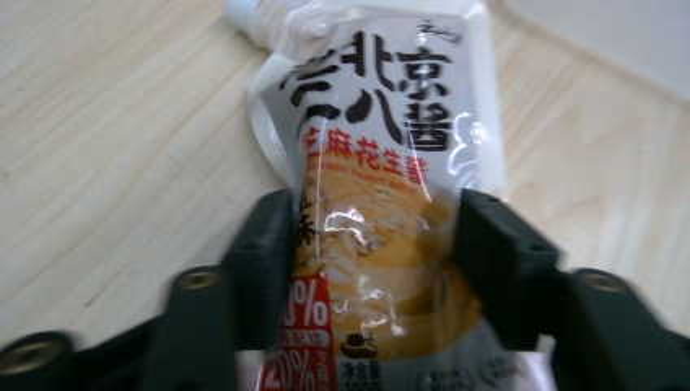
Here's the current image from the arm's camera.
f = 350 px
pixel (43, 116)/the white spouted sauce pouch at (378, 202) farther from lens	Pixel (43, 116).
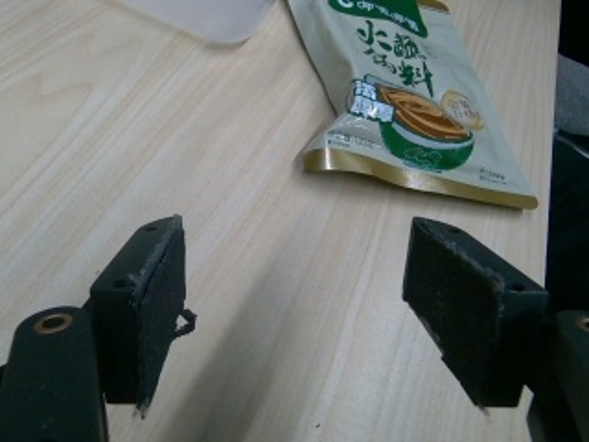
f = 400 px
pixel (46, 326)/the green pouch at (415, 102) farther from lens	The green pouch at (415, 102).
